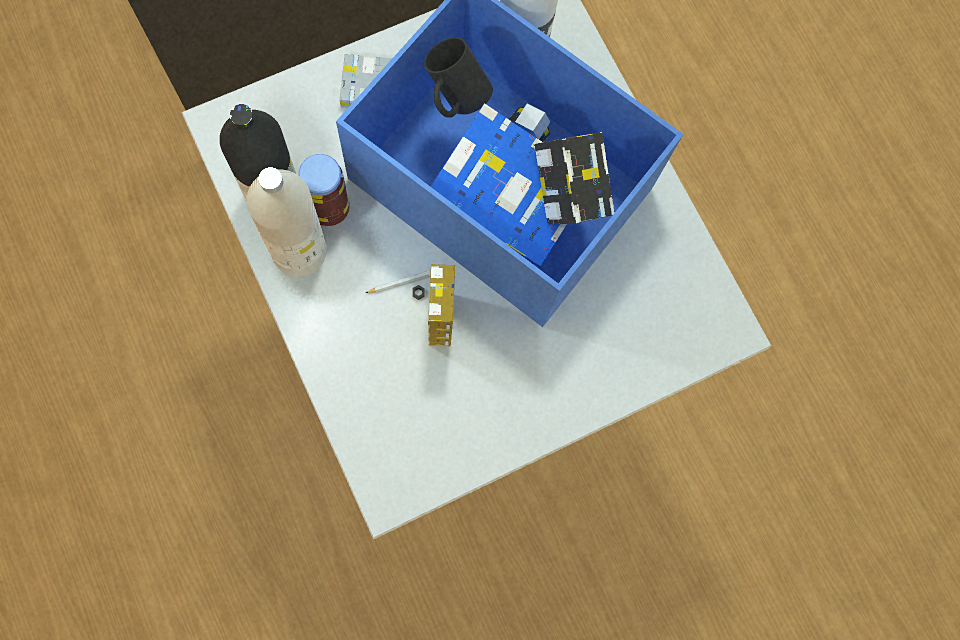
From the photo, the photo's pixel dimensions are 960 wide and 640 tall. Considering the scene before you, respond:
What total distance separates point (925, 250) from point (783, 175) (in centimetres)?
41.2

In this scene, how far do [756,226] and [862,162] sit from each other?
348mm

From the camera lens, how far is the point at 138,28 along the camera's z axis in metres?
2.734

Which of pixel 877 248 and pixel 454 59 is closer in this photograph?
pixel 454 59

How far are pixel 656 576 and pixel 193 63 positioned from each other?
156.5 cm

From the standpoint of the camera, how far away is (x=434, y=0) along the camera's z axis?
241.2 cm

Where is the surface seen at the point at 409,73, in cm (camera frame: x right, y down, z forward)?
(-10.8, -37.7, 158.8)

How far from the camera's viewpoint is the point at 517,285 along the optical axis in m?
1.548

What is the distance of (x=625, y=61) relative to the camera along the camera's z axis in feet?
9.117

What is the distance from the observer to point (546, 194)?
4.991 feet

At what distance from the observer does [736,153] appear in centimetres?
273.1

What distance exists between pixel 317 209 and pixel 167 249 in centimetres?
113.7

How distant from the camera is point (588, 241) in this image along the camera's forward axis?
168.2 cm

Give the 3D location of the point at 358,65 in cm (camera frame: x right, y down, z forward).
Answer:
(-20.0, -41.9, 170.8)

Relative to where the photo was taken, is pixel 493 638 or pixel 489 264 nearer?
pixel 489 264

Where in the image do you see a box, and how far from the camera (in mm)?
(574, 179), 1461 mm

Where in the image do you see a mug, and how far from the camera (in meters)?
[458,78], 1.504 meters

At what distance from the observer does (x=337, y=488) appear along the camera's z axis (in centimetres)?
247.6

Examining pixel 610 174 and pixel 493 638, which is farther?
pixel 493 638
